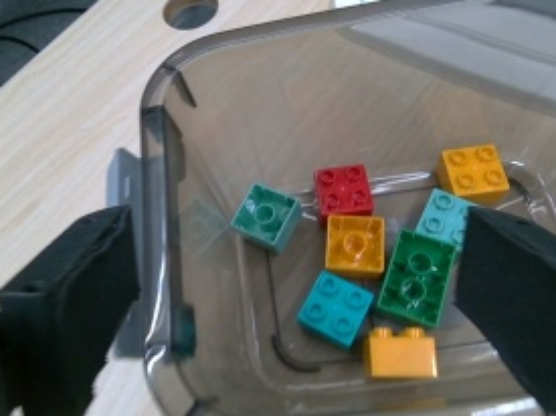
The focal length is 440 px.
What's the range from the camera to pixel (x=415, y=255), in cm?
Approximately 24.8 cm.
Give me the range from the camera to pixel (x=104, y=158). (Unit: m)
The depth is 0.323 m.
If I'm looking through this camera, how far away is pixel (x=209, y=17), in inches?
Depth: 15.0 in.
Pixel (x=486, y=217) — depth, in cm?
It's roughly 9.4 cm from the lens.
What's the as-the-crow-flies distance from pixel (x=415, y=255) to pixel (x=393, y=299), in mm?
About 28 mm, straight-line.
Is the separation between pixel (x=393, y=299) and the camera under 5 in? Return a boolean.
False
